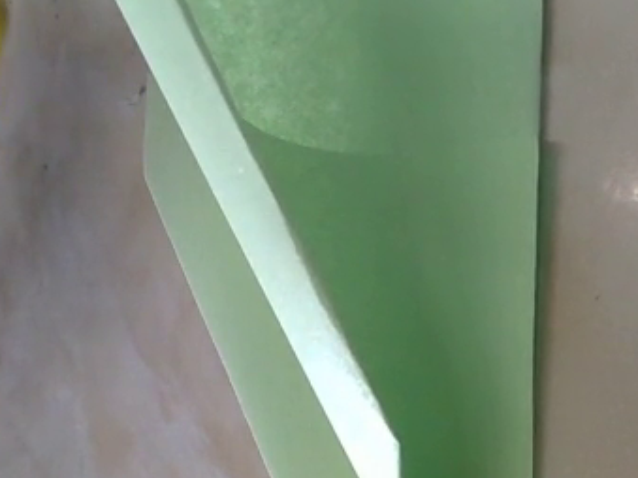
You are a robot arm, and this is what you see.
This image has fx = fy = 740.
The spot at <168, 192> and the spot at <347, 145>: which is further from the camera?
The spot at <168, 192>.

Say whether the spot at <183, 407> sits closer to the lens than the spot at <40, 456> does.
Yep.

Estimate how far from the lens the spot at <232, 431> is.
~13.3 centimetres.

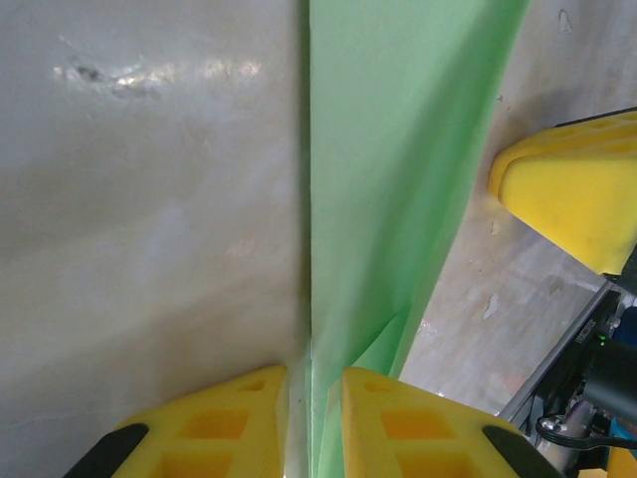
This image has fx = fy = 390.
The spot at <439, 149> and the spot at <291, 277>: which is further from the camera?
The spot at <439, 149>.

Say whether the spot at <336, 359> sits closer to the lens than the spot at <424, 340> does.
Yep.

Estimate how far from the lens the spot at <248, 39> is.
~6.3 centimetres.

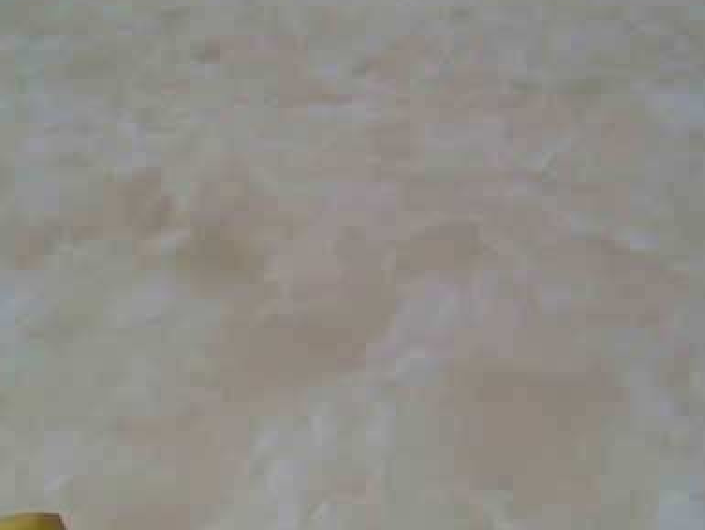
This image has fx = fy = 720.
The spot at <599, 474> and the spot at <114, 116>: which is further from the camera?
The spot at <114, 116>.

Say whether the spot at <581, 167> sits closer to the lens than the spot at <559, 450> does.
Nope.

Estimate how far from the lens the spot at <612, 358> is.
~22.9 centimetres.

